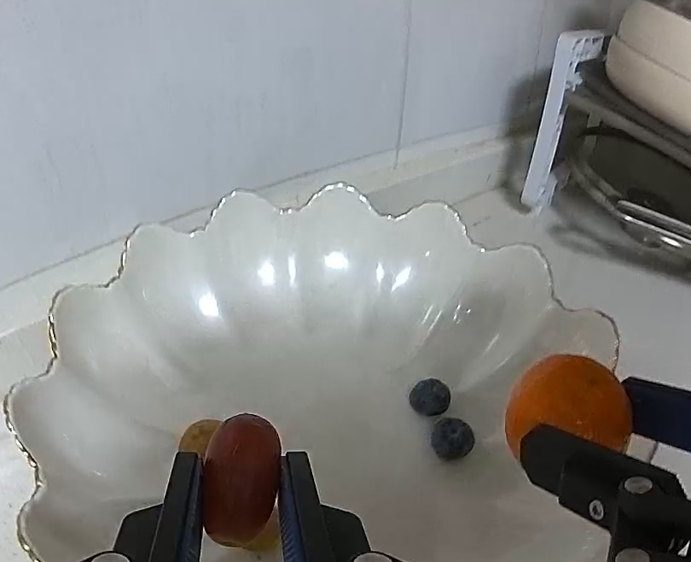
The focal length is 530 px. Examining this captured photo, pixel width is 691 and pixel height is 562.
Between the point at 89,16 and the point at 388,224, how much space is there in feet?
0.674

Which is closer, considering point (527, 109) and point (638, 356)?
point (638, 356)

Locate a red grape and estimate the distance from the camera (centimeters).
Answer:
[240, 480], 10.7 centimeters

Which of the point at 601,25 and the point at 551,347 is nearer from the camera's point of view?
the point at 551,347

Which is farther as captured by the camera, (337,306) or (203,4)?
(337,306)

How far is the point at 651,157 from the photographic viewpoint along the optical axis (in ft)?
1.604

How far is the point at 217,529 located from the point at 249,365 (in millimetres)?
185

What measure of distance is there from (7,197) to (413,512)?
0.253 metres

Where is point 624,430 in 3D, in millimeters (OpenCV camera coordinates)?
(92, 44, 148)

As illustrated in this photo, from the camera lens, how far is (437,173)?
42.3cm

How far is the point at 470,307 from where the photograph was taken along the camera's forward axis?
30.3 centimetres

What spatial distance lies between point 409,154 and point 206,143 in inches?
7.15

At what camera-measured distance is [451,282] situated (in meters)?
0.310

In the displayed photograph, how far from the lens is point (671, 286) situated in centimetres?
41.5

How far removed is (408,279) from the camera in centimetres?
31.7

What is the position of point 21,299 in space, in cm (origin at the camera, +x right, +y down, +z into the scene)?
(-17.7, 0.7, 25.0)

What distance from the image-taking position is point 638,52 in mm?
338

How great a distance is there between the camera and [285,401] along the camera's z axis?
0.274 meters
